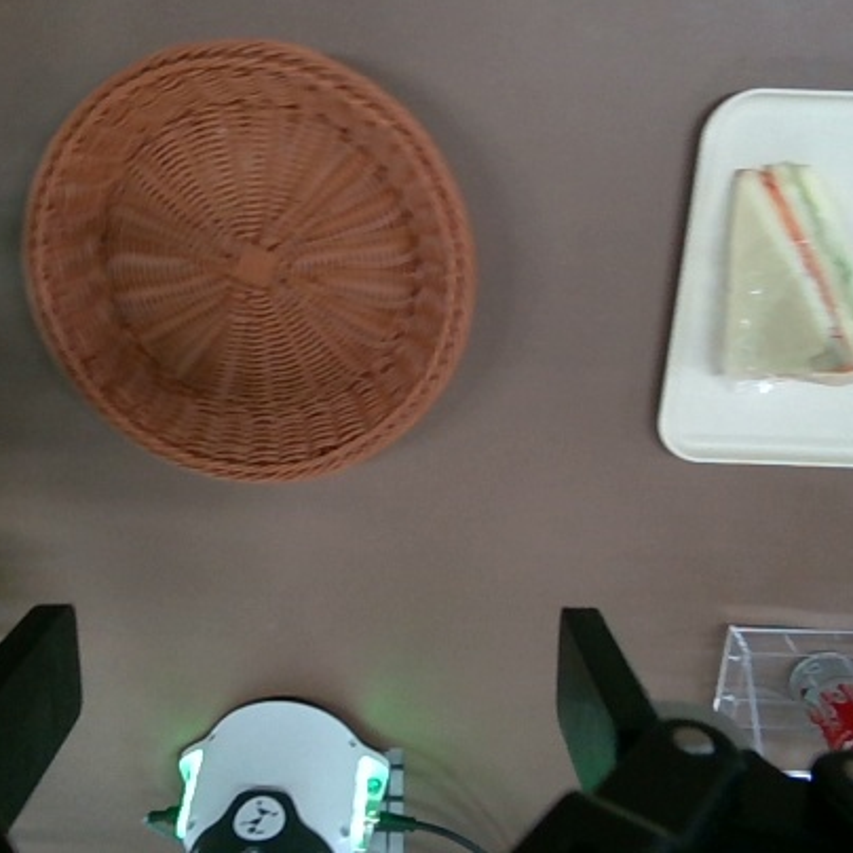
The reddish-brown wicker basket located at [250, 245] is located 16.8 in from the end effector's fingertips.
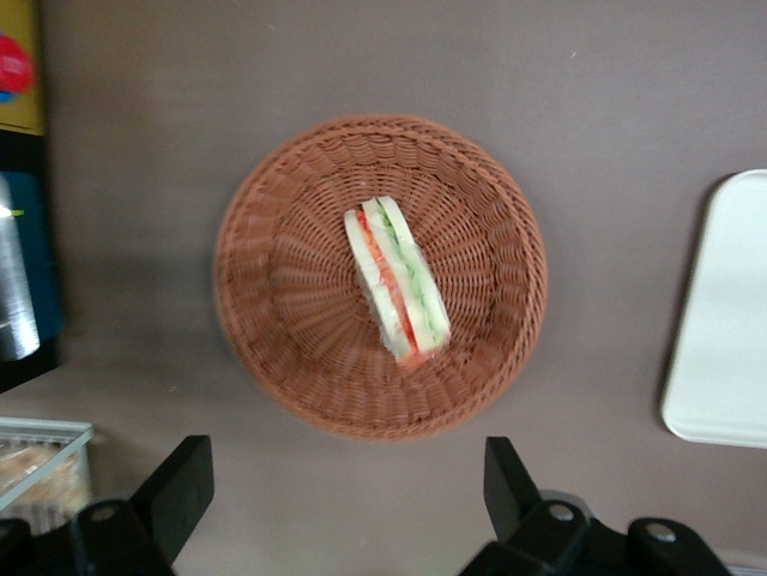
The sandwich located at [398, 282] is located 8.3 in from the end effector's fingertips.
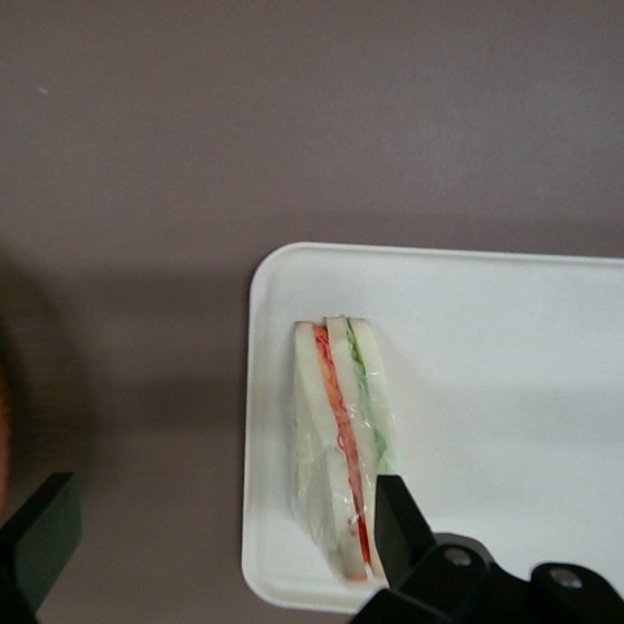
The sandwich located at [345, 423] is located 5.2 in from the end effector's fingertips.
